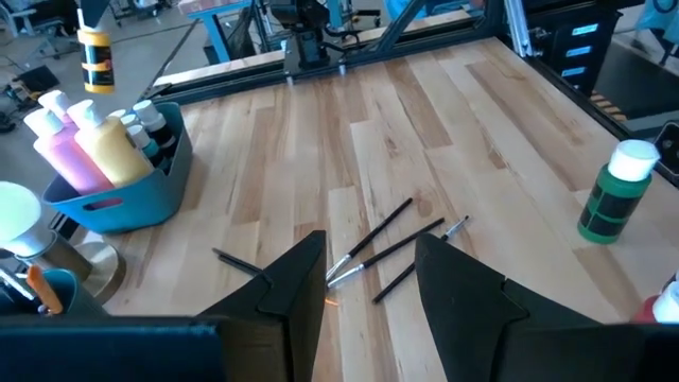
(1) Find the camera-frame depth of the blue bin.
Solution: That's 42.2cm.
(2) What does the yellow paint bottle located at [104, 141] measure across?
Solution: That'd be about 4.7cm.
